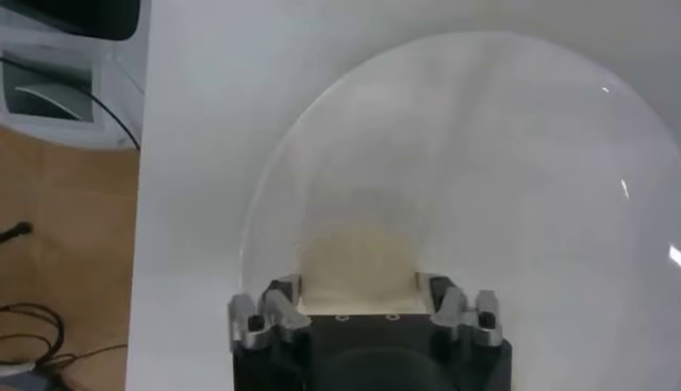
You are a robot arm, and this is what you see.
Give me the depth of the point at 330,72. No need to be exact. Write numbers in words.
Answer:
twenty-four centimetres
The point at 123,312 is how far from the camera? No need to be exact. Write numbers in words.
Answer:
one hundred one centimetres
How far off is the point at 657,27 from whoever took this picture? No need to be exact. Write numbers in words.
Answer:
twenty-six centimetres
Is the gap between the camera and the point at 629,304 smaller than 20 centimetres?
Answer:
no
Can you measure the point at 123,312 to the point at 330,72? No need to be exact. Write numbers in words.
Answer:
one hundred seven centimetres
From the viewpoint of this shot, is the point at 649,126 under 40 centimetres away?
Answer:
yes
Looking at this photo, what's the depth of the point at 598,315? No need to be exact. Write numbers in words.
Answer:
twenty-five centimetres
